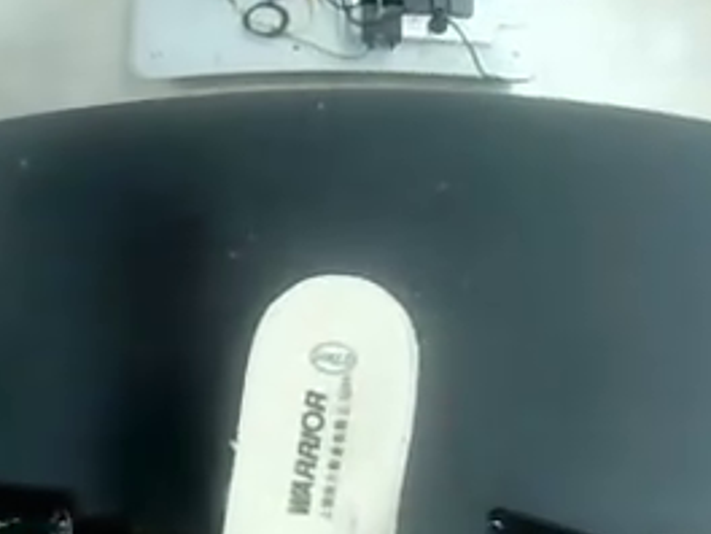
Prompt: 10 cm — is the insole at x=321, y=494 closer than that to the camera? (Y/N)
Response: N

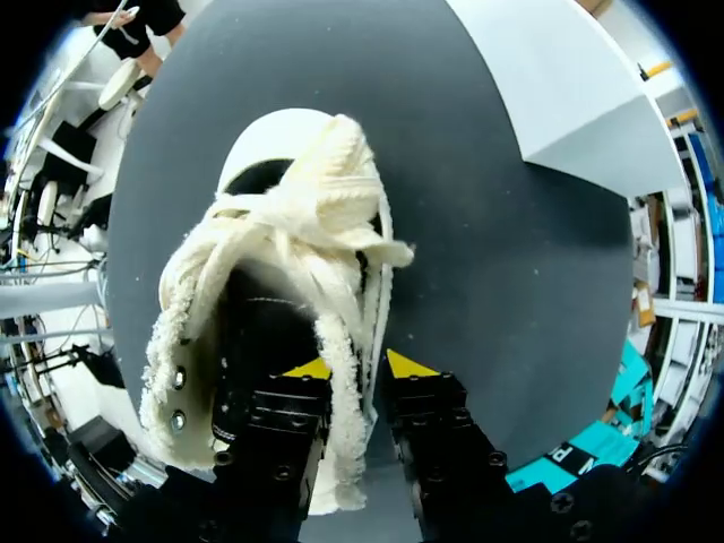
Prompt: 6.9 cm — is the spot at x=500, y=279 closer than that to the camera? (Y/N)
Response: N

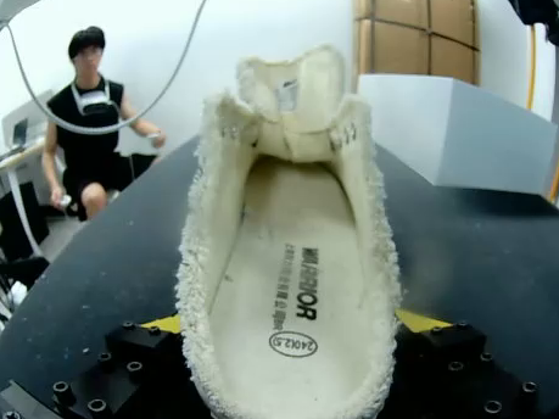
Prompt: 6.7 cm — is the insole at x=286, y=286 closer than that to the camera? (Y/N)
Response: N

